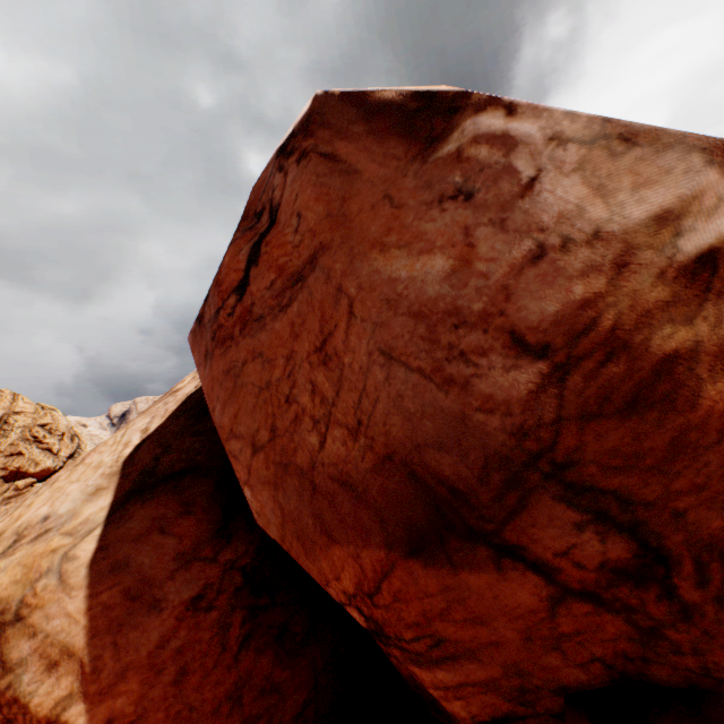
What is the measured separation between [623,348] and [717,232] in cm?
140

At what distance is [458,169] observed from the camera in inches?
183

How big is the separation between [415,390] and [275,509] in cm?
394

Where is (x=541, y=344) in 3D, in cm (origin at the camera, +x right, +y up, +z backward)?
(185, 18, -373)

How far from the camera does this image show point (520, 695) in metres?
4.95

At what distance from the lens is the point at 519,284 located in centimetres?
396

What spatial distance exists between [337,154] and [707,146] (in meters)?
4.69

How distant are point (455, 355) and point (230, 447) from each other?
198 inches

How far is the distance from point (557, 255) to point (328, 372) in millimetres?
3403

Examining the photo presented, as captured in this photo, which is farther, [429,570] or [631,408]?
[429,570]

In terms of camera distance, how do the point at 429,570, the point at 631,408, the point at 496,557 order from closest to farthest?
the point at 631,408 < the point at 496,557 < the point at 429,570

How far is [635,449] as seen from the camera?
344cm

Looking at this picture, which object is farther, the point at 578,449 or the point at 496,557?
the point at 496,557

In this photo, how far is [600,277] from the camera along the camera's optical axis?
366 cm

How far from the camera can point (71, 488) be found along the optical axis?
8727mm

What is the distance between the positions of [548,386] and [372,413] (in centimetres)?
218

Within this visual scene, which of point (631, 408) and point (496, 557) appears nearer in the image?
point (631, 408)

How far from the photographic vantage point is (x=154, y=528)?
7684mm

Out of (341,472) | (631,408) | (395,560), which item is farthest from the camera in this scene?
(341,472)

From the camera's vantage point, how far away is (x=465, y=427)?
157 inches

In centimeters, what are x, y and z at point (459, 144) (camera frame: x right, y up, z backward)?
(128, 285, -474)

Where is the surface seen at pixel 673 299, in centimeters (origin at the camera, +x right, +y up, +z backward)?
(297, 60, -345)

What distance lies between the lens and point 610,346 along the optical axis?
11.5 ft
